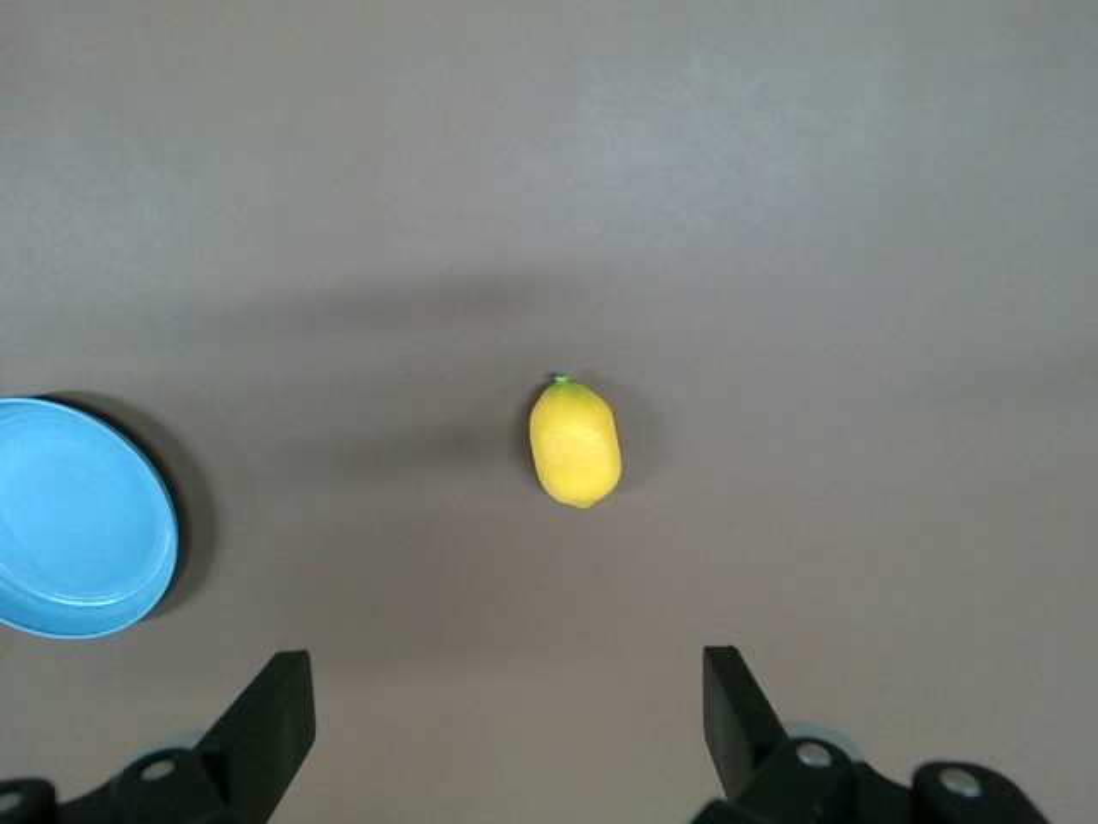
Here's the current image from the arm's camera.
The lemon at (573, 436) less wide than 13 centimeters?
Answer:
yes
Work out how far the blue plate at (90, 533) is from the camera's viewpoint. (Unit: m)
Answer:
I'd say 0.515 meters.
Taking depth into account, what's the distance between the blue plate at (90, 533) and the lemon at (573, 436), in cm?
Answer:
That's roughly 39.3 centimeters.
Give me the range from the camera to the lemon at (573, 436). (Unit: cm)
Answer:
The camera is 43.4 centimeters from the lemon at (573, 436).
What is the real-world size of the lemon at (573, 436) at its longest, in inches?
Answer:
Looks like 3.6 inches.
